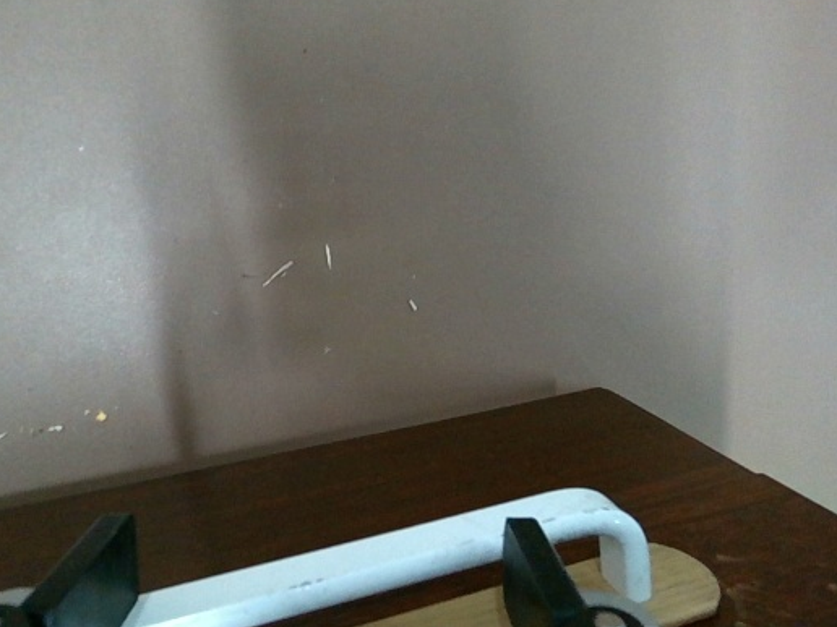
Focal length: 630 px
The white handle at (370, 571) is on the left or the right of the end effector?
right

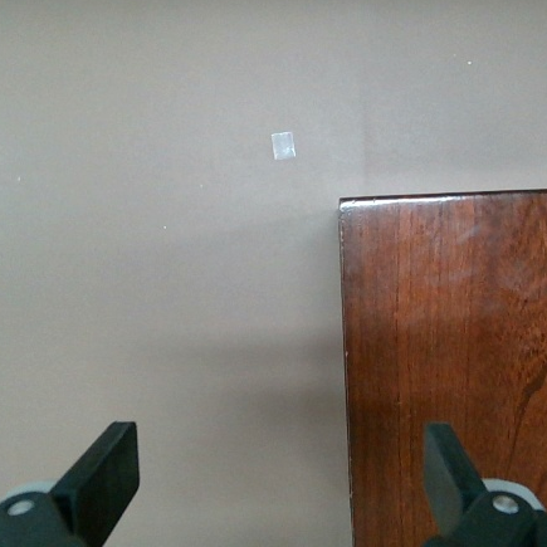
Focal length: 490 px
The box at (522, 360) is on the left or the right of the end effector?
right

